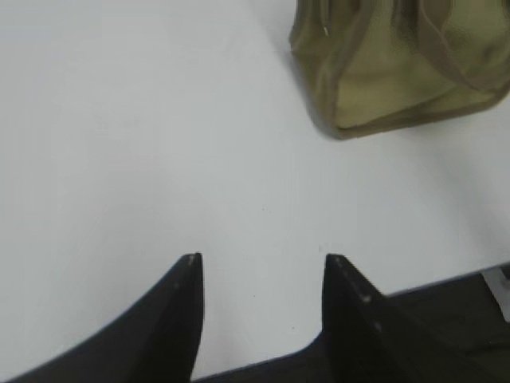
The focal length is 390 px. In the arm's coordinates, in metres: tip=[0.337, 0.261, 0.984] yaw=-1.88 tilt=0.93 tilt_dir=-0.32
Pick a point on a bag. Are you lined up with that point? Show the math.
Bag: at (385, 64)
Spot straight below the gripper: (256, 372)
Error right in the picture ≈ 0.109 m
Error up in the picture ≈ 0.231 m
Picture right, in the arm's axes = (cos(yaw), sin(yaw)) = (cos(-1.88), sin(-1.88)) = (-0.304, -0.953)
Picture up, in the arm's axes = (-sin(yaw), cos(yaw)) = (0.953, -0.304)
Move = error right × picture right + error up × picture up = 0.109 × (-0.304, -0.953) + 0.231 × (0.953, -0.304) = (0.187, -0.174) m
Target = tip + move = (0.337, 0.261) + (0.187, -0.174) = (0.524, 0.087) m
Distance to move = √(0.187² + (-0.174)²) = 0.255 m
Lined up (within 0.02 m)? 0.255 ≥ 0.02, so no
